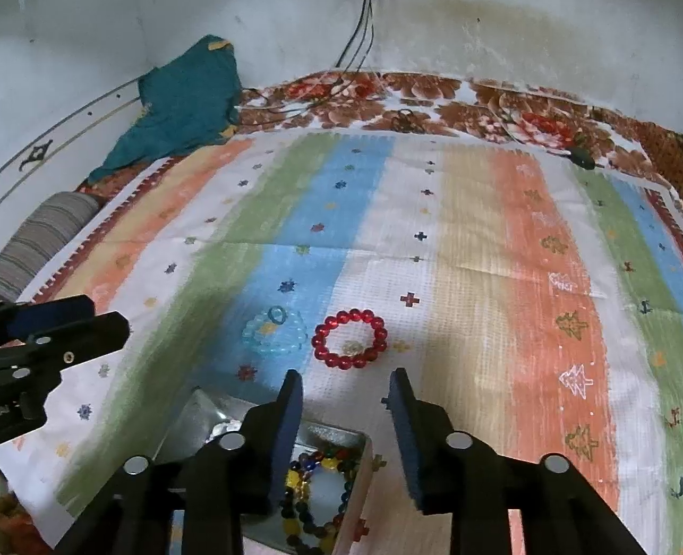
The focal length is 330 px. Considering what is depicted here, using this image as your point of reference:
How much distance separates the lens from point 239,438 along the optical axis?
73 mm

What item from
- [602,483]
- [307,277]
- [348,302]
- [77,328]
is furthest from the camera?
[307,277]

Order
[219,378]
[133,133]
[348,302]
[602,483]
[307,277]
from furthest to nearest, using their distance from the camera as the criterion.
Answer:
[133,133], [307,277], [348,302], [219,378], [602,483]

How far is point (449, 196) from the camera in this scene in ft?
1.570

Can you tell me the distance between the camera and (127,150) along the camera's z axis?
0.759m

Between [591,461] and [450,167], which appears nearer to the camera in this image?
[591,461]

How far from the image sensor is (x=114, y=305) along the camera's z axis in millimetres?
388

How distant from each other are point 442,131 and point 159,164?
72.1 centimetres

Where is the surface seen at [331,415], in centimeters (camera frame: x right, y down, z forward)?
(-0.9, 11.8, 26.5)

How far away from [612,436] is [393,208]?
40.3 cm

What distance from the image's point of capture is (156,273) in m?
0.424

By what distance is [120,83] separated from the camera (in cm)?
86.3

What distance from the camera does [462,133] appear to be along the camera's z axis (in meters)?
0.660

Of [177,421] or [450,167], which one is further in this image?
[450,167]

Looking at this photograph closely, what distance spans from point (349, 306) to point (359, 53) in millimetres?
868

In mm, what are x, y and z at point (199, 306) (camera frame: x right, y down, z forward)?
(-171, 33, 369)

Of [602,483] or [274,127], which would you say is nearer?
[602,483]

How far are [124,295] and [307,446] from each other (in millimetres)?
350

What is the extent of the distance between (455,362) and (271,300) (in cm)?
21.0

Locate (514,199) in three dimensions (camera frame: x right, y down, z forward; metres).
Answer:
(0.276, -0.130, 0.464)

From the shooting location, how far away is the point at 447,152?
59.2cm

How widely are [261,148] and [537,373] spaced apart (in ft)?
2.227

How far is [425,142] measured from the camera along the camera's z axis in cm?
63.4
